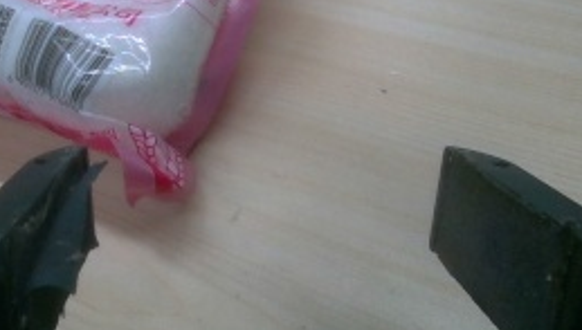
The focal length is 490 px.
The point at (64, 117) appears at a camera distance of 5 in.
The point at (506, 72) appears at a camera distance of 7 in.
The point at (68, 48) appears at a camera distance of 5 in.
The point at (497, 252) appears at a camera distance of 3 in.
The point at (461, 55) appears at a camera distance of 8 in.
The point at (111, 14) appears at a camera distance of 6 in.
